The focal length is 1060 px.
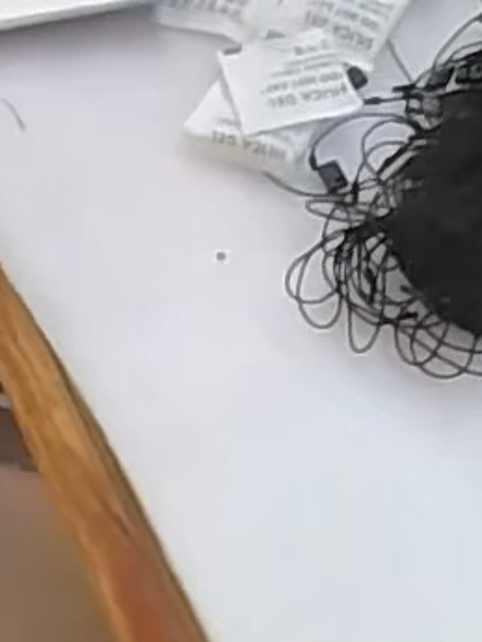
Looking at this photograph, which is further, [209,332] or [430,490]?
[209,332]

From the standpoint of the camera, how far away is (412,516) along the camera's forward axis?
0.915 ft

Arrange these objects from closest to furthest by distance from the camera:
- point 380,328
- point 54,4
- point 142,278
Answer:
point 380,328 < point 142,278 < point 54,4

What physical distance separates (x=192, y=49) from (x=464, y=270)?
0.437 ft

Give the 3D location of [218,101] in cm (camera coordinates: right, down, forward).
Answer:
(-0.6, -7.0, 36.0)

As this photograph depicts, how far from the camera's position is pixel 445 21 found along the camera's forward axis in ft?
1.206

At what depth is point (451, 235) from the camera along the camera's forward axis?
30.3 centimetres

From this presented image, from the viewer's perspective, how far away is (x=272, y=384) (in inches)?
12.40

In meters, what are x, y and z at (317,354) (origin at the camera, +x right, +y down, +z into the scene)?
(0.023, 0.010, 0.312)

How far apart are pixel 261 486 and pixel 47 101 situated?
0.507 ft

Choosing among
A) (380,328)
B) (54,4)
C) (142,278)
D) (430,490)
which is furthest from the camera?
(54,4)

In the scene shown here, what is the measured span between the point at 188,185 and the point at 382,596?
15.1 centimetres

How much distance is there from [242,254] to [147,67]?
0.079m

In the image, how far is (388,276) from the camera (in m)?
0.312

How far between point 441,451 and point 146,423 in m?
0.090

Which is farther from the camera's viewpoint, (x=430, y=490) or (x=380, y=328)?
(x=380, y=328)

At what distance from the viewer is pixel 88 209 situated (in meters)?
0.355

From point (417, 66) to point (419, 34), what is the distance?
0.012m

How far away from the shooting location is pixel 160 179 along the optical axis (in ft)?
1.161

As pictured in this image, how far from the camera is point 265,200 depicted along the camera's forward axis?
1.125ft

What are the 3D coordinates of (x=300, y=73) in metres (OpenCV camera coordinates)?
(0.020, -0.078, 0.354)

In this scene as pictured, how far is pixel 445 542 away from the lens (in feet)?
0.894

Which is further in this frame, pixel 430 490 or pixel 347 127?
pixel 347 127
